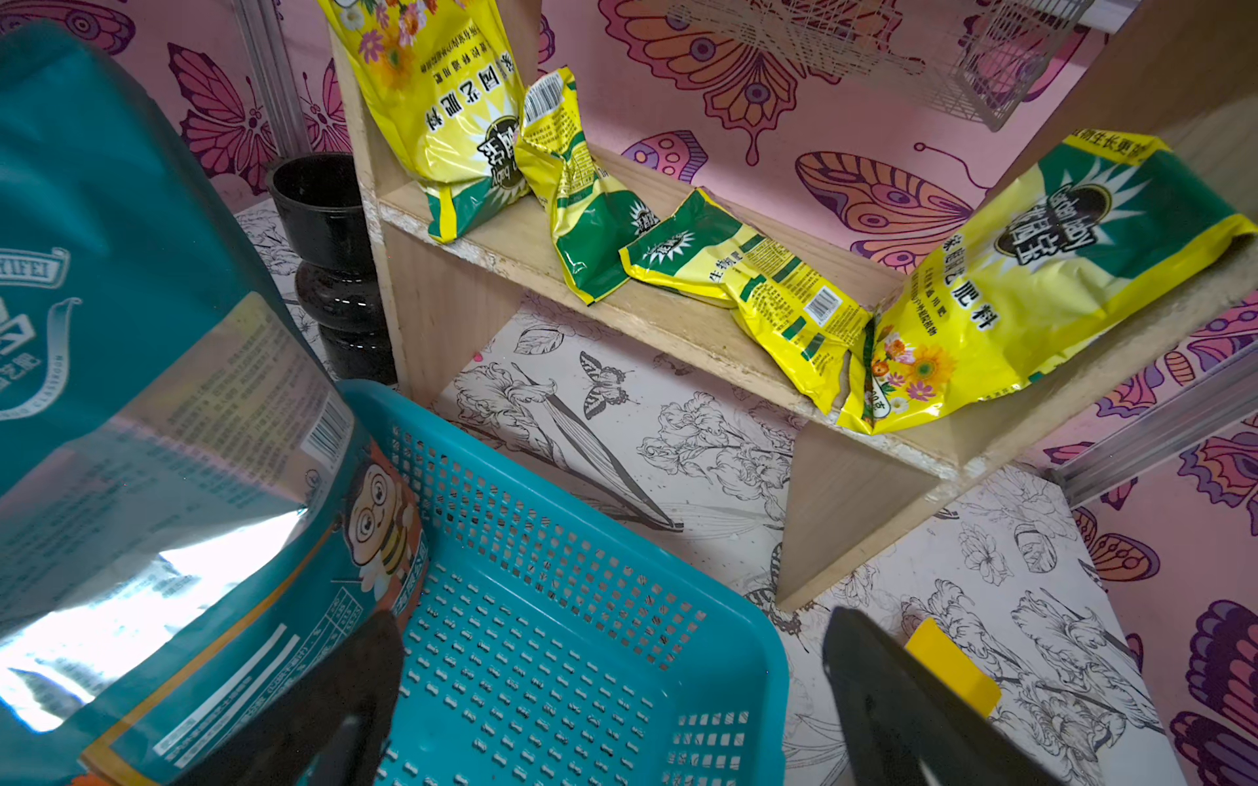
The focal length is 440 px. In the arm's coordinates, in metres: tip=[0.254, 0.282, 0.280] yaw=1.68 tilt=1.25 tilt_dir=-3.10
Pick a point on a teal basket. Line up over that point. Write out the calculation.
Teal basket: pixel (747, 654)
Spot straight below the gripper: (536, 781)
Gap right in the picture ≈ 0.117 m
Gap up in the picture ≈ 0.052 m
Picture right, in the arm's axes = (cos(yaw), sin(yaw)) = (cos(1.68), sin(1.68)) = (-0.109, 0.994)
Picture up, in the arm's axes = (-sin(yaw), cos(yaw)) = (-0.994, -0.109)
Move = gap right * picture right + gap up * picture up = 0.117 * (-0.109, 0.994) + 0.052 * (-0.994, -0.109) = (-0.064, 0.111) m
New position = tip + move = (0.254, 0.282) + (-0.064, 0.111) = (0.190, 0.393) m
Length of the move = sqrt((-0.064)^2 + 0.111^2) = 0.128 m
Already lined up (within 0.02 m)? 0.128 >= 0.02, so no
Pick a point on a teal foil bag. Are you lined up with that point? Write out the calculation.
Teal foil bag: pixel (136, 409)
Spot straight below the gripper: (536, 781)
Gap right in the picture ≈ -0.168 m
Gap up in the picture ≈ 0.074 m
Picture right, in the arm's axes = (cos(yaw), sin(yaw)) = (cos(1.68), sin(1.68)) = (-0.109, 0.994)
Picture up, in the arm's axes = (-sin(yaw), cos(yaw)) = (-0.994, -0.109)
Move = gap right * picture right + gap up * picture up = -0.168 * (-0.109, 0.994) + 0.074 * (-0.994, -0.109) = (-0.055, -0.175) m
New position = tip + move = (0.254, 0.282) + (-0.055, -0.175) = (0.199, 0.107) m
Length of the move = sqrt((-0.055)^2 + (-0.175)^2) = 0.183 m
Lined up (within 0.02 m)? 0.183 >= 0.02, so no
